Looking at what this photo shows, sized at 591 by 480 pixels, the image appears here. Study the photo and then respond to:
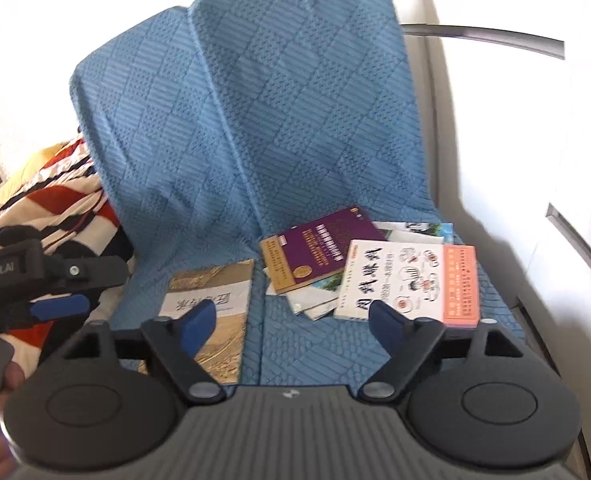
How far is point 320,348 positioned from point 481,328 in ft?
1.11

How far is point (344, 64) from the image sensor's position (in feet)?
1.41

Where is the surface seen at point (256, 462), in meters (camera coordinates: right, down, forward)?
(-0.006, 0.037, 0.038)

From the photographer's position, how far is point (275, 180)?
0.54 meters

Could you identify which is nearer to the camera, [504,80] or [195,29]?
[504,80]

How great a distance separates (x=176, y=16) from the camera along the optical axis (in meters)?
0.39

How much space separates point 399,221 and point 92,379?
56.4 cm

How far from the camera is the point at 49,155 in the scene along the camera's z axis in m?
1.17

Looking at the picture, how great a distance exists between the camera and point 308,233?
57.4cm

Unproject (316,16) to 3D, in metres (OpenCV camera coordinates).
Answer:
(0.035, -0.367, 0.383)

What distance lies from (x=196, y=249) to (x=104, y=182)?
0.903 ft

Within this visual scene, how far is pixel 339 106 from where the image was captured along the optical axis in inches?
18.57

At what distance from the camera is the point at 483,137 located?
1.402 feet

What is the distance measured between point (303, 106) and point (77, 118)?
1.644ft

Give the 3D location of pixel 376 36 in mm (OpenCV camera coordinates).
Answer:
(138, -343, 398)

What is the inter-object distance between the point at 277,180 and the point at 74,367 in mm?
511

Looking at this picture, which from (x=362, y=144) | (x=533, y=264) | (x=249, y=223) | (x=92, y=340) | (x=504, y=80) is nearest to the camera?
(x=92, y=340)

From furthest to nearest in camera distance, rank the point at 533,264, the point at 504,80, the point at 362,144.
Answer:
the point at 362,144, the point at 533,264, the point at 504,80

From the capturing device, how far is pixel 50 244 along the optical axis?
497mm

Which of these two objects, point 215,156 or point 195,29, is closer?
point 195,29

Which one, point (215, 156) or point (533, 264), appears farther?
point (215, 156)

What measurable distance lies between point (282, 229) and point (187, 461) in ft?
1.87

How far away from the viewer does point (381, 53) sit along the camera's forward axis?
16.33 inches
